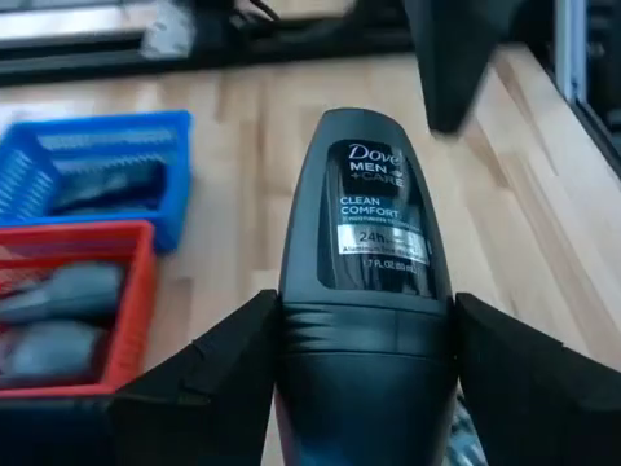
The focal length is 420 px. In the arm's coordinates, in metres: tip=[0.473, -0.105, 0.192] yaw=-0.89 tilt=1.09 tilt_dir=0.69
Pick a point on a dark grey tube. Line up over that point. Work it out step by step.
Dark grey tube: pixel (370, 246)
Going straight down, the gripper lands at: (364, 311)
Error right in the image ~ 0.001 m
Error up in the image ~ 0.006 m
Image right, in the arm's axes = (cos(yaw), sin(yaw)) = (cos(-0.89), sin(-0.89)) = (0.629, -0.777)
Image up, in the arm's axes = (-sin(yaw), cos(yaw)) = (0.777, 0.629)
Move = error right * image right + error up * image up = 0.001 * (0.629, -0.777) + 0.006 * (0.777, 0.629) = (0.005, 0.003) m
New position = tip + move = (0.473, -0.105) + (0.005, 0.003) = (0.478, -0.102) m
Distance to move = sqrt(0.005**2 + 0.003**2) = 0.006 m
Already lined up (within 0.02 m)? 0.006 < 0.02, so yes
